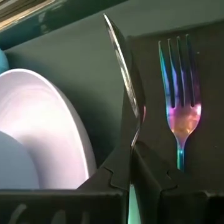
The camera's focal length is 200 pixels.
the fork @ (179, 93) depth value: 0.152 metres
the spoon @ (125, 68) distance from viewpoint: 0.117 metres
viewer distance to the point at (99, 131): 0.194 metres
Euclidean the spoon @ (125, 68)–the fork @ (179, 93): 0.057 metres
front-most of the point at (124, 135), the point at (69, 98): The point at (124, 135)
